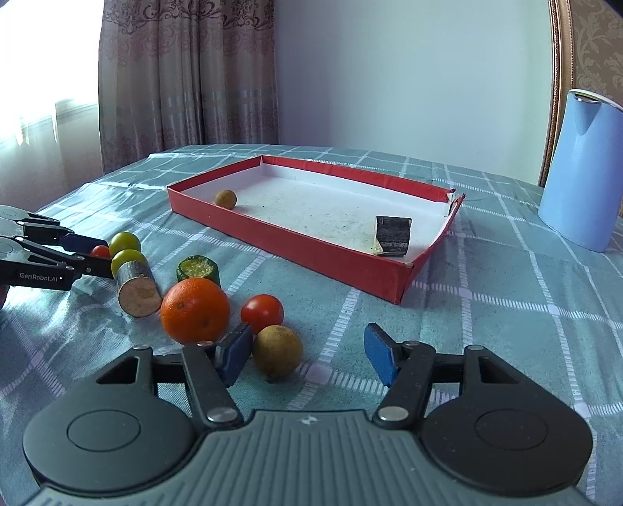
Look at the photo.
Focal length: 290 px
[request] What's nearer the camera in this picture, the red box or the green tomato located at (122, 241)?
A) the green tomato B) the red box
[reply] A
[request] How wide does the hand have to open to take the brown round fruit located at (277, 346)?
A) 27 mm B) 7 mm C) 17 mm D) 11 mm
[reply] A
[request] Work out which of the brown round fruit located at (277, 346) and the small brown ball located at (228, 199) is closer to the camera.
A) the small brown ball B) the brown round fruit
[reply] B
